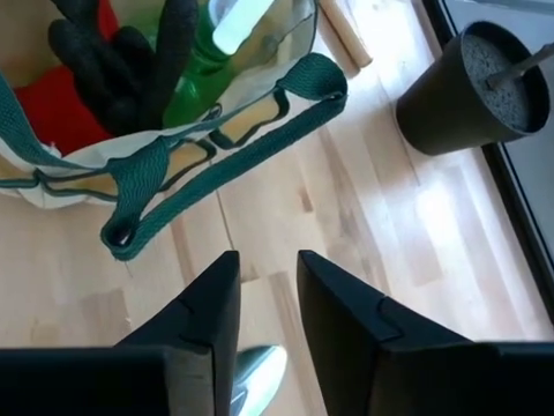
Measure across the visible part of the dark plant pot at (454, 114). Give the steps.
Physical size ≈ 10.0 cm
Edges: (452, 41), (485, 143)
Apparent size = √((485 − 452)² + (143 − 41)²) = 107 px
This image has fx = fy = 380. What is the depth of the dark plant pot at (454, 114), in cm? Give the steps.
Depth = focal length × physical size ÷ apparent size = 380 × 10.0 ÷ 107 = 35.5 cm
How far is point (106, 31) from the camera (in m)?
0.208
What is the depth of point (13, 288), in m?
0.239
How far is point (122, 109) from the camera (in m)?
0.192
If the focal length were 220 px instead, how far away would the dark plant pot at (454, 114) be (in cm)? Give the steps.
Depth = focal length × physical size ÷ apparent size = 220 × 10.0 ÷ 107 = 20.6 cm
